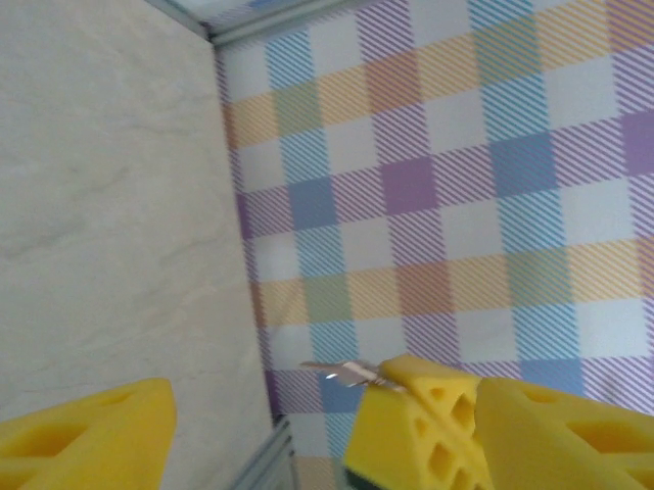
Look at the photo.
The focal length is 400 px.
The estimated depth of the spot at column 473, row 299 from the camera is 0.660 m.
Measured from the camera, the spot at column 470, row 156 is 0.642 m away.
From the lens, the spot at column 186, row 144 is about 0.603 m away.
The distance between the lens and the spot at column 280, row 369 is 0.784 m.
The estimated distance from the spot at column 64, row 371 to the spot at column 460, row 21 is 0.709 m.
